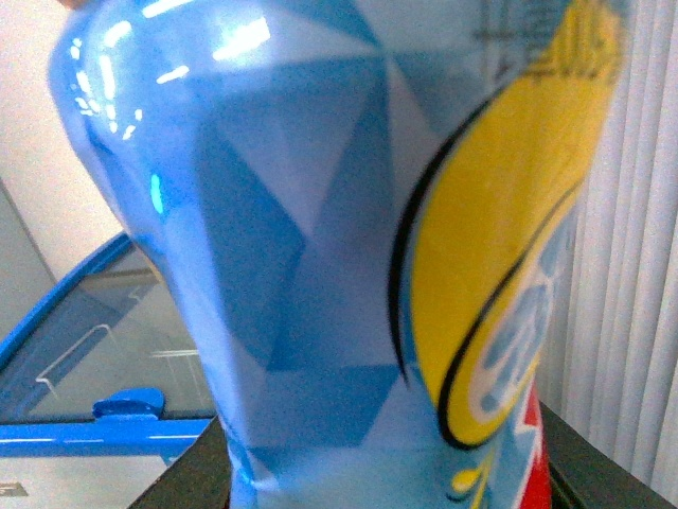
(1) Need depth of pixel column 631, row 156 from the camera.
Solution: It's roughly 0.454 metres from the lens.
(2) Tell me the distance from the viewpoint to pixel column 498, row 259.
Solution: Around 0.065 metres.
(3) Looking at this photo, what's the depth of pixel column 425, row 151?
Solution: 0.060 metres from the camera.
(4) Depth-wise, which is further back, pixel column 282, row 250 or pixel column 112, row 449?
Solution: Pixel column 112, row 449 is more distant.
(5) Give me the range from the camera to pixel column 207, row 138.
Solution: Roughly 0.062 metres from the viewpoint.
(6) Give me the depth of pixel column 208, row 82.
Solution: The camera is 0.060 metres from pixel column 208, row 82.
